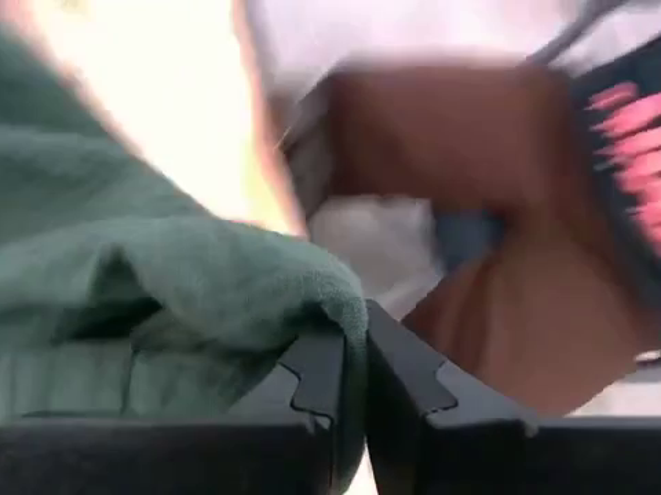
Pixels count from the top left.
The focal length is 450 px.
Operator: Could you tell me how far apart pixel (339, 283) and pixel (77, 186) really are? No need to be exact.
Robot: 128 mm
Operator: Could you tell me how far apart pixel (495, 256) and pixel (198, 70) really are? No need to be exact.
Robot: 501 mm
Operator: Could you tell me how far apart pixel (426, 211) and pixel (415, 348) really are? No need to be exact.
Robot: 707 mm
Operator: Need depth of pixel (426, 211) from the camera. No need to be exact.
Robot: 769 mm
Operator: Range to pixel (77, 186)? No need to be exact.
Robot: 170 mm
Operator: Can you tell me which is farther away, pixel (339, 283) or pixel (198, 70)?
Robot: Pixel (198, 70)
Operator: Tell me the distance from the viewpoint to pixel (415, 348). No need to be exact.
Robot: 82 mm
